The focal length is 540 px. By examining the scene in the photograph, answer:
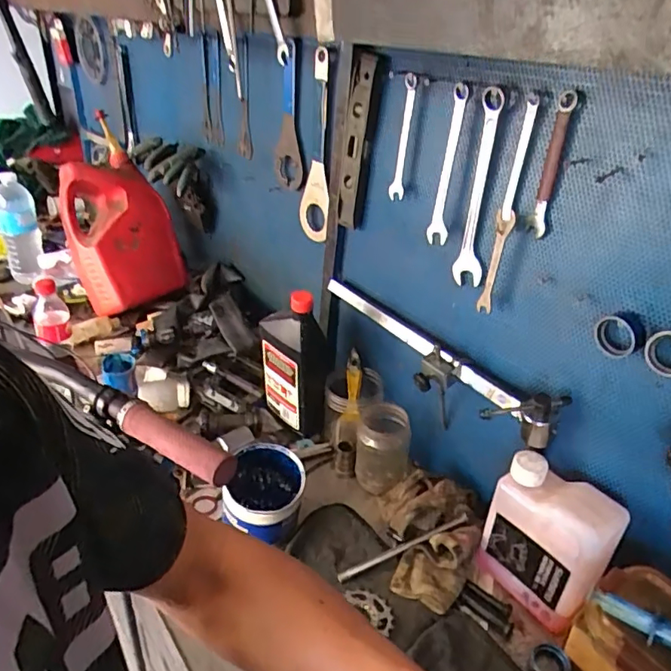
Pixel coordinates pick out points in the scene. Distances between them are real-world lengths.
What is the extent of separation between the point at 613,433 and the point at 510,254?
21.5 centimetres

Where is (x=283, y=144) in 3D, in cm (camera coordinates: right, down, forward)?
(-8.2, -30.0, 85.0)

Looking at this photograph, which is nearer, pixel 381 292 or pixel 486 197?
pixel 486 197

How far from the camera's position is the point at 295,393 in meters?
0.820

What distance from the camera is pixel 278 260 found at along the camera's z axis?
968 millimetres

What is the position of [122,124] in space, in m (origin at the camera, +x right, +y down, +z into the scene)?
(-0.555, -0.551, 1.411)

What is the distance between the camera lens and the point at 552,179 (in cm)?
53.7

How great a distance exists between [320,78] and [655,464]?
0.620 meters

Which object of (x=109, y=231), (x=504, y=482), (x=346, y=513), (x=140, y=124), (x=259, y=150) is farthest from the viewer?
(x=140, y=124)

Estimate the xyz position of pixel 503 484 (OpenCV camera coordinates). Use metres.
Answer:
(0.186, 0.165, 0.600)

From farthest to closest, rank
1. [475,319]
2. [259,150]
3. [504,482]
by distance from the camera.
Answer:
[259,150] > [475,319] > [504,482]

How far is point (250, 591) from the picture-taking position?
382 mm

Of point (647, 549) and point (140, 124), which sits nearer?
point (647, 549)

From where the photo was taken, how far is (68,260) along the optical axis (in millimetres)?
1162

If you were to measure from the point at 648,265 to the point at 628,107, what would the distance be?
0.457 feet

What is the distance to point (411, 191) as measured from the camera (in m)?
0.682

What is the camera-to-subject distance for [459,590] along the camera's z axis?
634 millimetres

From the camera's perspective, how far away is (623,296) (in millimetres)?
510

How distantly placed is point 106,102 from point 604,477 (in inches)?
56.83

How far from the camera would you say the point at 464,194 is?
1.968 ft

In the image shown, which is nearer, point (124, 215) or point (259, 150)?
point (259, 150)

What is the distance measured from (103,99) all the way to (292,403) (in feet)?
3.566

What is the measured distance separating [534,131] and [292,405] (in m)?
0.504
